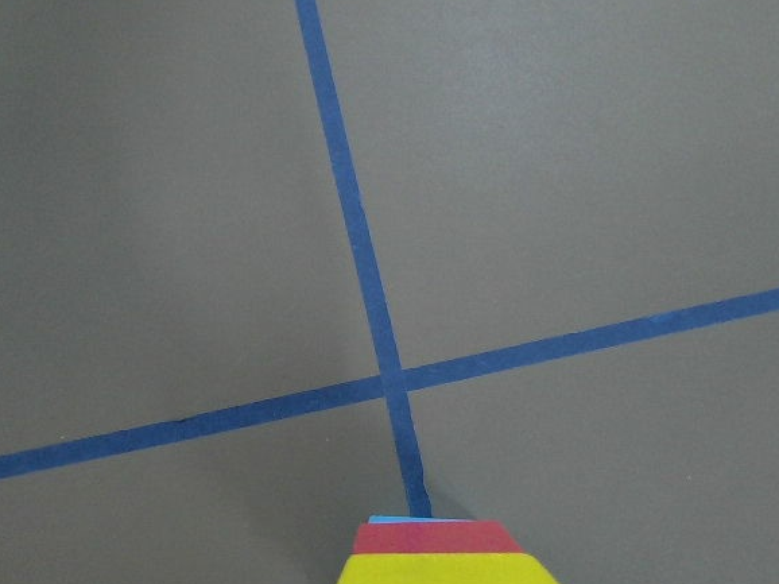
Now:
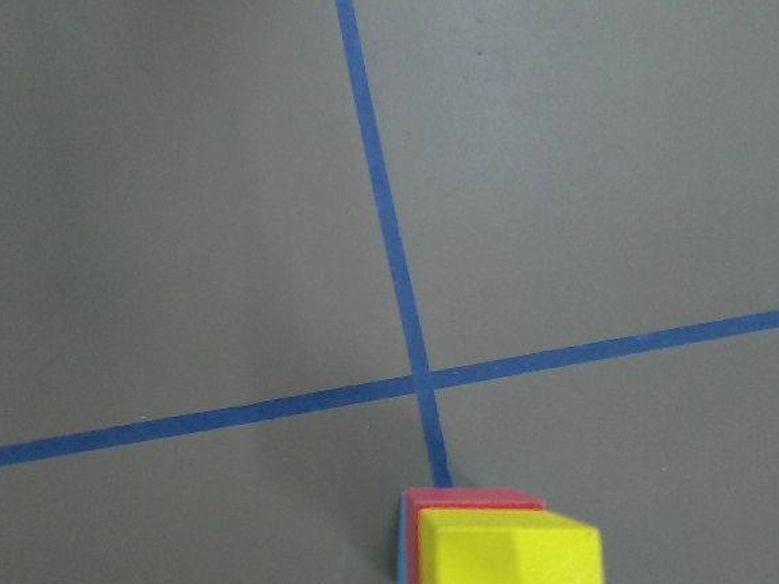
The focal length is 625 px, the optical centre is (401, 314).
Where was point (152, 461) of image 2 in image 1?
[75, 489]
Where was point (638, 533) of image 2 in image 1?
[659, 557]
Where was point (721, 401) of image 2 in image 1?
[759, 393]
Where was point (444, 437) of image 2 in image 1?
[420, 449]
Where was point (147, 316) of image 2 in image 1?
[63, 316]
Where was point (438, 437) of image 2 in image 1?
[414, 449]
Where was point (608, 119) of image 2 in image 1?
[612, 54]
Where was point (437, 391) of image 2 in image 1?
[410, 394]
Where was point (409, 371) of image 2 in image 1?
[376, 371]
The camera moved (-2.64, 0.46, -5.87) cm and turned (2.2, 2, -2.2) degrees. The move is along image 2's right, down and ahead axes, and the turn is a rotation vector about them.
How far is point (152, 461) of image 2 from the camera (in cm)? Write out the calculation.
Same point in image 1: (75, 489)
Lens distortion: small
With the camera's turn undone = (75, 489) rotated by (-2.2, -2, 2.2) degrees = (36, 505)
Disparity in x = 36 - 152 = -116 px
Pixels from centre = 36 - 401 = -365 px
Depth = (focal length * move right - pixels from centre * move ahead) / disparity = (625 * (-2.64) - (-365) * (-5.87)) / (-116) = (-1650 - 2142.55) / (-116) = -3792.55 / (-116) = 32.7 cm
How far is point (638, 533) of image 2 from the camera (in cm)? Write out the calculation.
Same point in image 1: (659, 557)
Lens distortion: small
With the camera's turn undone = (659, 557) rotated by (-2.2, -2, 2.2) degrees = (628, 591)
Disparity in y = 591 - 533 = 58 px
Pixels from centre = 591 - 314 = 277 px
Depth = (focal length * move down - pixels from centre * move ahead) / disparity = (625 * 0.46 - 277 * (-5.87)) / 58 = (287.5 - (-1625.99)) / 58 = 1913.49 / 58 = 33.0 cm
